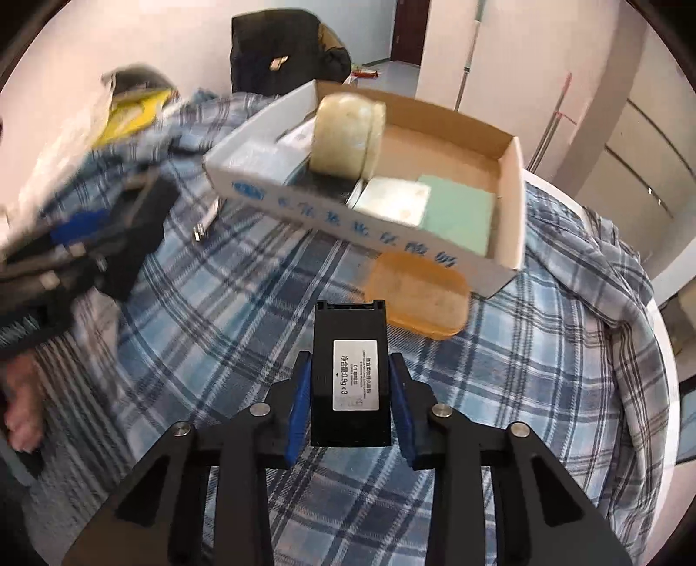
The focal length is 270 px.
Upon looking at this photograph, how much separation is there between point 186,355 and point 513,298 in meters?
0.224

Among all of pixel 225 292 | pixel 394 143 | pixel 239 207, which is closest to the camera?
pixel 225 292

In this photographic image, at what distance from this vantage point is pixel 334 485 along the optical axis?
111 mm

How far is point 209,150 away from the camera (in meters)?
0.245

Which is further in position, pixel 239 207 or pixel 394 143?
pixel 394 143

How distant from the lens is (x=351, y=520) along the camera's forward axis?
101mm

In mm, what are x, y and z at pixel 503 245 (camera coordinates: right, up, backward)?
(110, 32, -164)

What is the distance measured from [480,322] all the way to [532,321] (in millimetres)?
47

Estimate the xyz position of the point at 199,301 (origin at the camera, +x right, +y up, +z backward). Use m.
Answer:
(-0.097, -0.007, -0.159)

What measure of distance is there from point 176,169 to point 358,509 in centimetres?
32.8

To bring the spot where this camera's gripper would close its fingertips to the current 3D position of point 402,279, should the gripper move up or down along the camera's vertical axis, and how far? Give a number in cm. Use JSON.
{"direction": "up", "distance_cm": 4.3}

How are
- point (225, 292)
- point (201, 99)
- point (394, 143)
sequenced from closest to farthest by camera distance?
point (225, 292) < point (394, 143) < point (201, 99)

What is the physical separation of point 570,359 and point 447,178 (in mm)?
188

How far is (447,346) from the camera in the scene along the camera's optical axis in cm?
15.1

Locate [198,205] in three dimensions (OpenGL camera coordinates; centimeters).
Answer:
(-13.2, 7.6, -20.3)

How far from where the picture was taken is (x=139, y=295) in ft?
0.501

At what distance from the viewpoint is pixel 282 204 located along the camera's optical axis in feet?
0.586

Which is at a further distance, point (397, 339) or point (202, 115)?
point (202, 115)

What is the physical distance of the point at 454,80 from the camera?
40.30 inches

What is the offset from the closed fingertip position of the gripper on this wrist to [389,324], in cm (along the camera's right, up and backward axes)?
(2.3, 1.8, -2.0)

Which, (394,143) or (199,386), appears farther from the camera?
(394,143)

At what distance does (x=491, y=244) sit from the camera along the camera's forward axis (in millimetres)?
179

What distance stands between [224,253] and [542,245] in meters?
0.262

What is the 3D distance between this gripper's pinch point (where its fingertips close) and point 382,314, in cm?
3.0

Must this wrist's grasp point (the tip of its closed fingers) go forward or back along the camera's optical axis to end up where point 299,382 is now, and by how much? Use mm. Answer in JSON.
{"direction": "back", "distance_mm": 31}

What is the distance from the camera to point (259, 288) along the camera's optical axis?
16.5 centimetres

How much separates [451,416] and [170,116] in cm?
47.6
